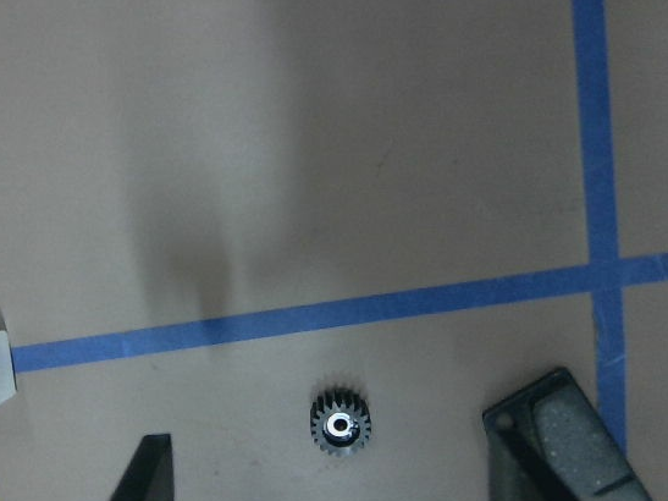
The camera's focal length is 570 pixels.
**Question:** The small dark toothed gear at pixel 338,411, left or right of the fingertips, and how much?
**Answer:** right: 0.7 centimetres

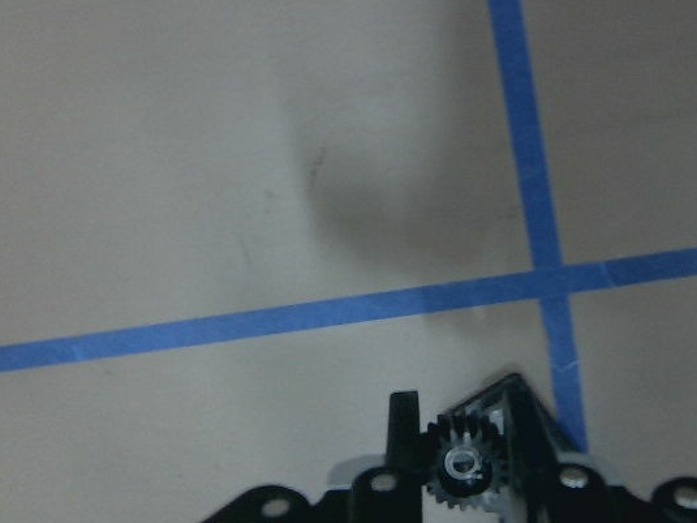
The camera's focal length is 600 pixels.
**Question:** The small dark toothed gear at pixel 469,467, left or right of the fingertips, and how much?
**Answer:** right: 0.2 centimetres

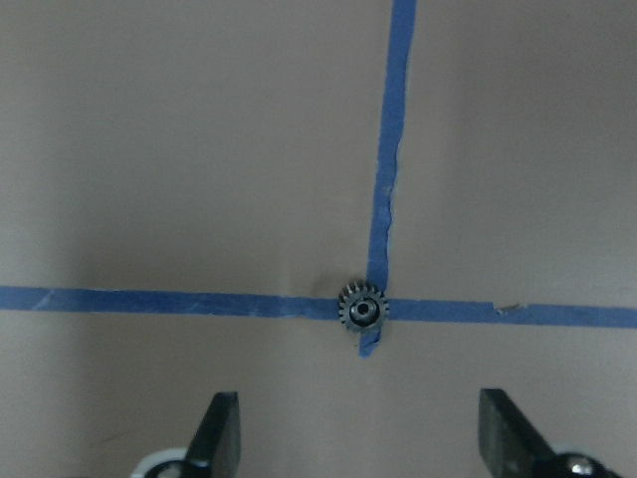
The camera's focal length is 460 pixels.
**Question:** The small dark toothed gear at pixel 363,306, left or right of the fingertips, and how much?
**Answer:** right: 0.6 centimetres

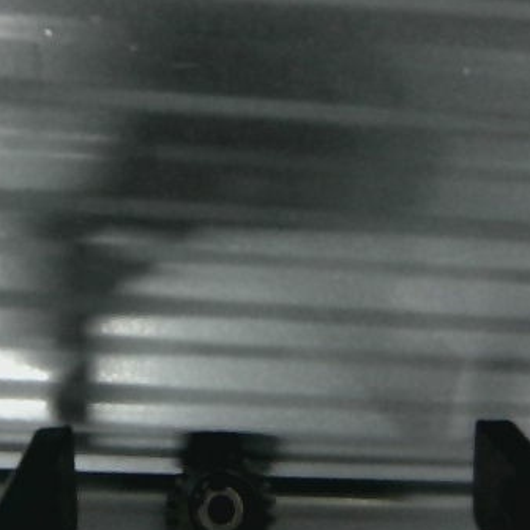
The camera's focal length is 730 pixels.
**Question:** The small dark toothed gear at pixel 218,500, left or right of the fingertips, and how much?
**Answer:** left: 1.1 centimetres

